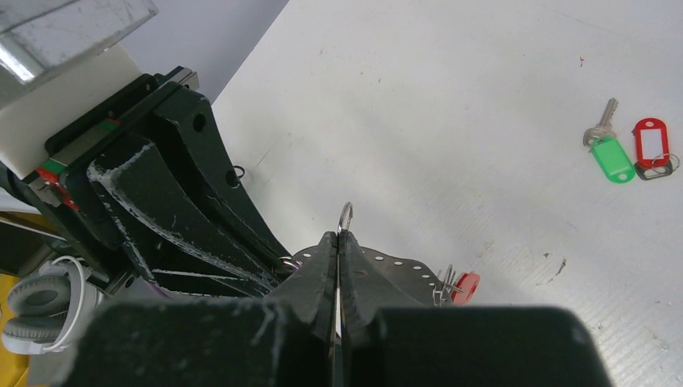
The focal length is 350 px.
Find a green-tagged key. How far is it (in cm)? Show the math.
Pixel: (608, 152)
Edges: (600, 139), (626, 181)
Apparent size = sqrt((626 - 600)^2 + (181 - 139)^2) = 49 px
True size: about 4.5 cm
Distance from the camera = focal length * true size / apparent size = 350 * 4.5 / 49 = 32.1 cm
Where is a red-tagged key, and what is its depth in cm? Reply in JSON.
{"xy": [651, 126], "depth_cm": 31.5}
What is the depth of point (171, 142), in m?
0.146
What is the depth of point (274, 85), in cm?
60.5
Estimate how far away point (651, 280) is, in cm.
29.2
